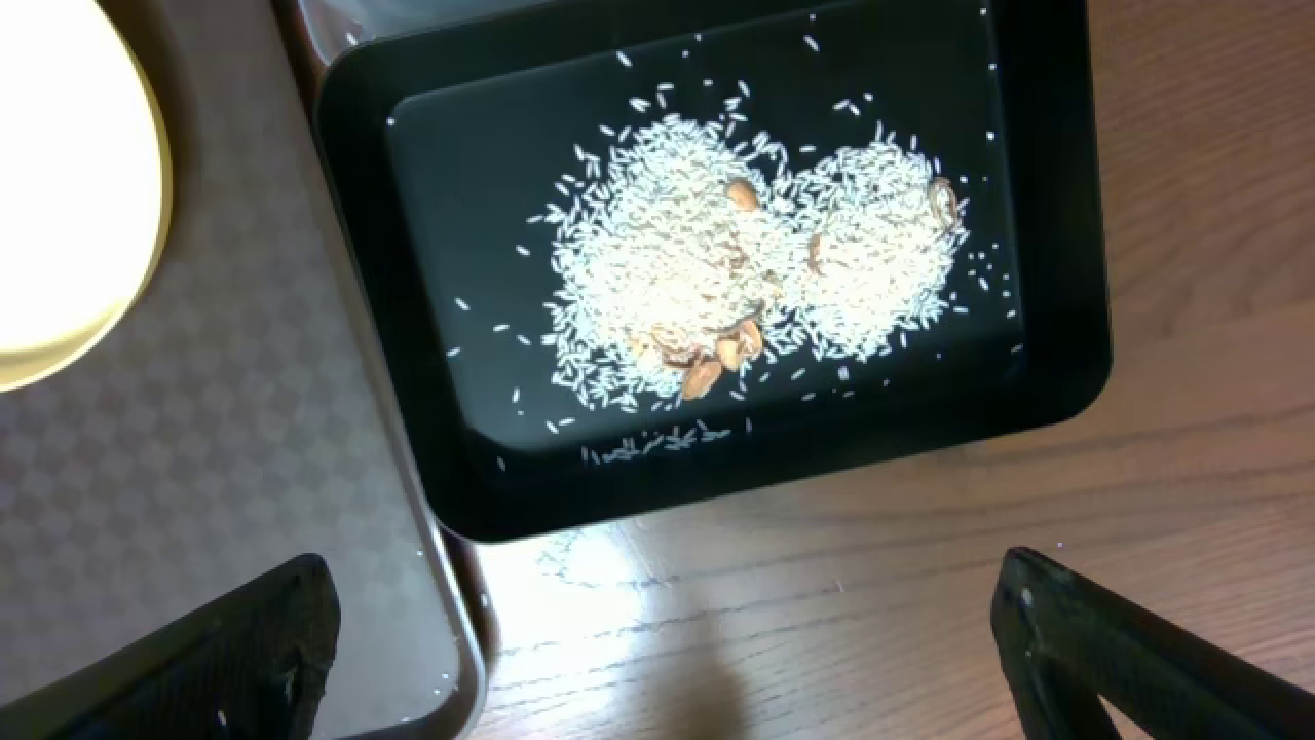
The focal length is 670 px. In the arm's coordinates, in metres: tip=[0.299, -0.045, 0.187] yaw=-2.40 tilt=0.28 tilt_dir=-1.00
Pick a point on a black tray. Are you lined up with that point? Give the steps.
Black tray: at (459, 105)
Spot straight below the gripper: (632, 378)
Offset right in the picture: about -0.068 m
Offset up in the picture: about 0.111 m
Picture right, in the arm's axes = (cos(yaw), sin(yaw)) = (cos(-2.40), sin(-2.40)) = (-0.737, -0.675)
Picture up, in the arm's axes = (-sin(yaw), cos(yaw)) = (0.675, -0.737)
Move = offset right * picture right + offset up * picture up = -0.068 * (-0.737, -0.675) + 0.111 * (0.675, -0.737) = (0.125, -0.036) m
New position = tip + move = (0.299, -0.045) + (0.125, -0.036) = (0.424, -0.081) m
Length of the move = sqrt(0.125^2 + (-0.036)^2) = 0.130 m
Lined up (within 0.02 m)? 0.130 >= 0.02, so no
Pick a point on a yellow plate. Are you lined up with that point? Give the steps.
Yellow plate: at (85, 142)
Spot straight below the gripper: (632, 378)
Offset right in the picture: about -0.214 m
Offset up in the picture: about 0.096 m
Picture right, in the arm's axes = (cos(yaw), sin(yaw)) = (cos(-2.40), sin(-2.40)) = (-0.737, -0.675)
Picture up, in the arm's axes = (-sin(yaw), cos(yaw)) = (0.675, -0.737)
Move = offset right * picture right + offset up * picture up = -0.214 * (-0.737, -0.675) + 0.096 * (0.675, -0.737) = (0.223, 0.074) m
New position = tip + move = (0.299, -0.045) + (0.223, 0.074) = (0.522, 0.029) m
Length of the move = sqrt(0.223^2 + 0.074^2) = 0.235 m
Lined up (within 0.02 m)? 0.235 >= 0.02, so no
